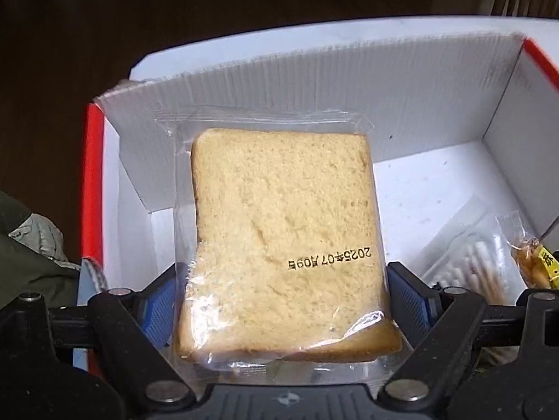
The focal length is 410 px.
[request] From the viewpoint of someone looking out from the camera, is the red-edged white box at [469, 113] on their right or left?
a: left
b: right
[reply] b
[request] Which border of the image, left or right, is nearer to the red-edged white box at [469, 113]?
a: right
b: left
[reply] a
